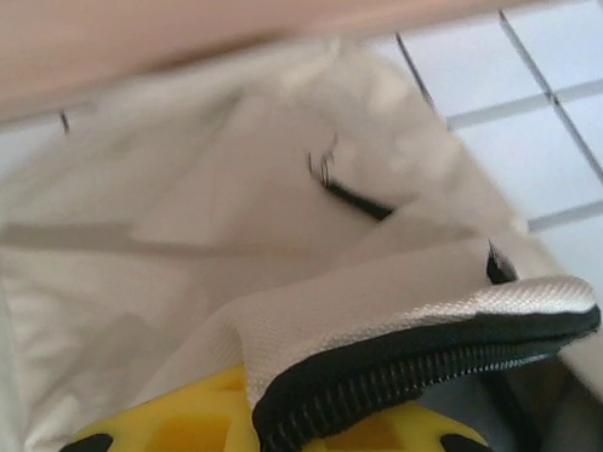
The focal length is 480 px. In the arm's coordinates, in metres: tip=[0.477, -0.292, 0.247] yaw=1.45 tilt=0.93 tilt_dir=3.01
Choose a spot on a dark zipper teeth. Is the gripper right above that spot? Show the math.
Dark zipper teeth: at (391, 382)
Where the gripper would land: (271, 429)
Error right in the image ≈ 0.015 m
Error up in the image ≈ -0.003 m
Image right, in the arm's axes = (cos(yaw), sin(yaw)) = (cos(1.45), sin(1.45)) = (0.121, 0.993)
Image up, in the arm's axes = (-sin(yaw), cos(yaw)) = (-0.993, 0.121)
Move = error right * image right + error up * image up = 0.015 * (0.121, 0.993) + (-0.003) * (-0.993, 0.121) = (0.005, 0.015) m
New position = tip + move = (0.477, -0.292) + (0.005, 0.015) = (0.482, -0.277) m
Distance to move = sqrt(0.005^2 + 0.015^2) = 0.016 m
Lined up (within 0.02 m)? 0.016 < 0.02, so yes
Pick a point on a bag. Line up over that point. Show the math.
Bag: at (170, 249)
Where the gripper would land: (271, 429)
Error right in the image ≈ -0.073 m
Error up in the image ≈ 0.118 m
Image right, in the arm's axes = (cos(yaw), sin(yaw)) = (cos(1.45), sin(1.45)) = (0.121, 0.993)
Image up, in the arm's axes = (-sin(yaw), cos(yaw)) = (-0.993, 0.121)
Move = error right * image right + error up * image up = -0.073 * (0.121, 0.993) + 0.118 * (-0.993, 0.121) = (-0.126, -0.058) m
New position = tip + move = (0.477, -0.292) + (-0.126, -0.058) = (0.351, -0.350) m
Distance to move = sqrt((-0.126)^2 + (-0.058)^2) = 0.139 m
Lined up before moving (within 0.02 m)? 0.139 >= 0.02, so no
